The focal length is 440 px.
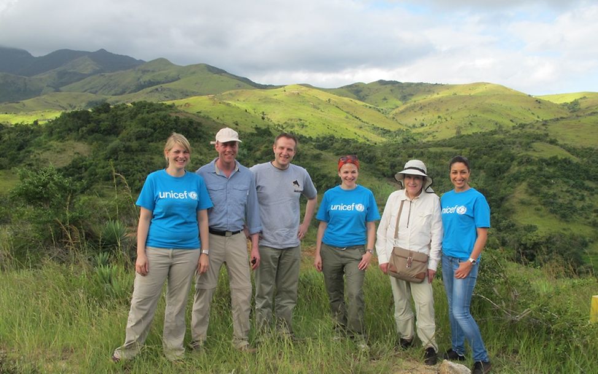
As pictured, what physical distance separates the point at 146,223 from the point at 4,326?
193 centimetres

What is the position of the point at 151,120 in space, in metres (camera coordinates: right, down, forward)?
(-11.31, -5.08, 33.69)

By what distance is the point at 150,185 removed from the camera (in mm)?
3465

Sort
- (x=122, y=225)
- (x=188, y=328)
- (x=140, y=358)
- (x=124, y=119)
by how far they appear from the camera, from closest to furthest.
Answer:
(x=140, y=358) < (x=188, y=328) < (x=122, y=225) < (x=124, y=119)

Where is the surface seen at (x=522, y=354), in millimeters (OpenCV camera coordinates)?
(1967, 1475, 3861)

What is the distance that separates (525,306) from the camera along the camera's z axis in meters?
4.22

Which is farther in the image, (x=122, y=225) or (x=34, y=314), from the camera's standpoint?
(x=122, y=225)

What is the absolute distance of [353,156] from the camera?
14.1 ft

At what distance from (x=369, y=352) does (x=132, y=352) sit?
1.98m

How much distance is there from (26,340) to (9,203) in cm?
614

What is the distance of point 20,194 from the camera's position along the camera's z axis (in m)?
7.05

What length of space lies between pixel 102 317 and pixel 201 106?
236 ft

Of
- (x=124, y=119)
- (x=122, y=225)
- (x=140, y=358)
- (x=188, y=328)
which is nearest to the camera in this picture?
(x=140, y=358)

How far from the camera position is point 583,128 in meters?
77.5

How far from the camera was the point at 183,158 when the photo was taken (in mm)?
3568

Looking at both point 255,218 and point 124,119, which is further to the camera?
point 124,119

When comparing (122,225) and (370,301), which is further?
(122,225)

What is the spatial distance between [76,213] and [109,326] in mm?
3410

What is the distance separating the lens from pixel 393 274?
3904 mm

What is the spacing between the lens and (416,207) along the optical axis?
3.93 metres

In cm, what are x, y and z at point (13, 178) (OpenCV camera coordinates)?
(-1711, -50, 2628)

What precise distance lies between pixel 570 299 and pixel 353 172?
239 centimetres

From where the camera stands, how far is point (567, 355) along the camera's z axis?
12.0 ft
